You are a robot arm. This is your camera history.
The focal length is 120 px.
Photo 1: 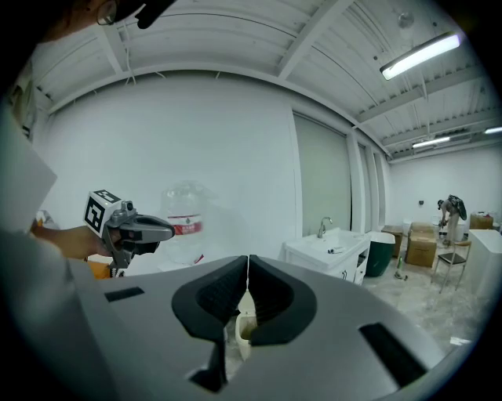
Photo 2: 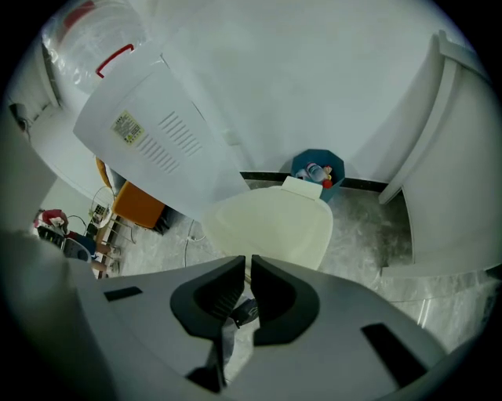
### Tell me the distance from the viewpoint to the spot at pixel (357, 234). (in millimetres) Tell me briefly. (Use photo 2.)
About 463 millimeters from the camera.

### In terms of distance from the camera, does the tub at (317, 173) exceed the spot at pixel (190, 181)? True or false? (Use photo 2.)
true

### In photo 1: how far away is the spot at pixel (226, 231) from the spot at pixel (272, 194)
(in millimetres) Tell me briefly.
Somewhere around 576 millimeters.

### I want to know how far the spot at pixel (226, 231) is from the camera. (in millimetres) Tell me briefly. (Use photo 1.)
Approximately 1021 millimeters.

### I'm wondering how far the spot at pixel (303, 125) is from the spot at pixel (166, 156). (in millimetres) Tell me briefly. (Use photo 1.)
Best guess: 1970 millimeters.

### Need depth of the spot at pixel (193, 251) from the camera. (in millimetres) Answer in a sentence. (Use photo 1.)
Its depth is about 637 millimeters.

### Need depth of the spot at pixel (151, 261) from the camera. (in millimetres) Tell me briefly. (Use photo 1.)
764 millimeters, roughly.

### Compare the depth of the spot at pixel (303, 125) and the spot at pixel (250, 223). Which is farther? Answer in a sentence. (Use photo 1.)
It's the spot at pixel (303, 125).

